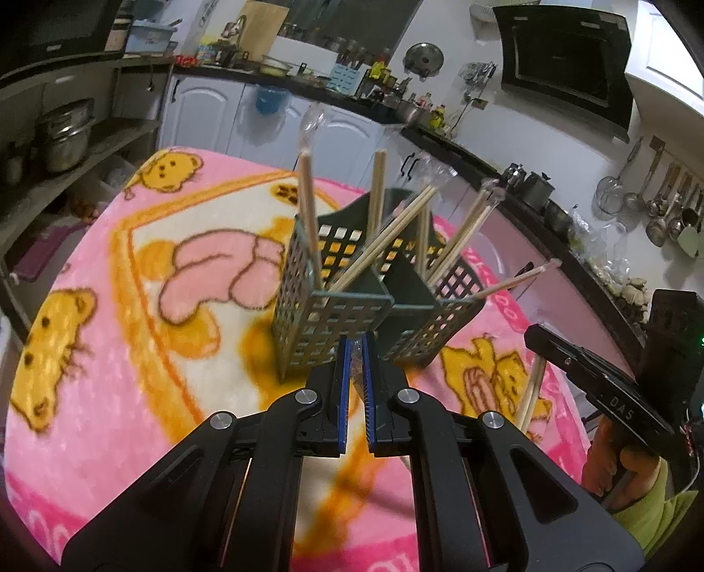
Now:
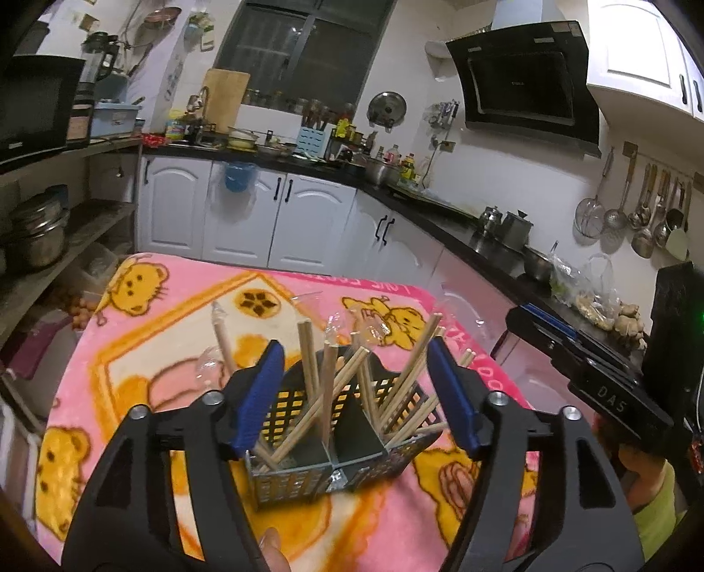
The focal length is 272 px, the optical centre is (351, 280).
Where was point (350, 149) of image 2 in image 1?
[383, 91]
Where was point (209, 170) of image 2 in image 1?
[241, 92]
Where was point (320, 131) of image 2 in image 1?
[354, 70]
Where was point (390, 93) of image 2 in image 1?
[428, 45]
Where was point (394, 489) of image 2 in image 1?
[422, 379]
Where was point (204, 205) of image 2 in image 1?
[231, 125]
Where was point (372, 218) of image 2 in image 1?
[398, 155]
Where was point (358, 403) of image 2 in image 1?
[408, 261]
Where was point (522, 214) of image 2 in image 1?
[545, 177]
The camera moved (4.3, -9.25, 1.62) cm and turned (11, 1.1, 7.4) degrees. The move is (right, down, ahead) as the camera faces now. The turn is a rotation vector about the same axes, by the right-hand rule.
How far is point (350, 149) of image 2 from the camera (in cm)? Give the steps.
In image 1: (383, 91)
Lens distortion: too large to triangulate
Estimated depth: about 178.6 cm
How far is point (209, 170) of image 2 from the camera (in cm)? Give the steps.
In image 1: (241, 92)
Lens distortion: too large to triangulate
Estimated depth: about 118.3 cm
